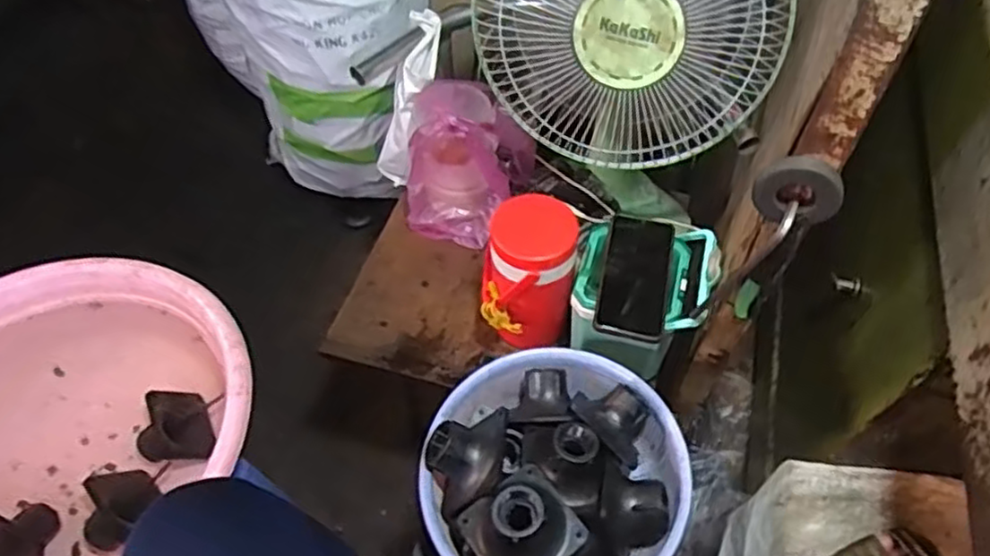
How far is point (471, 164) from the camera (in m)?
0.91
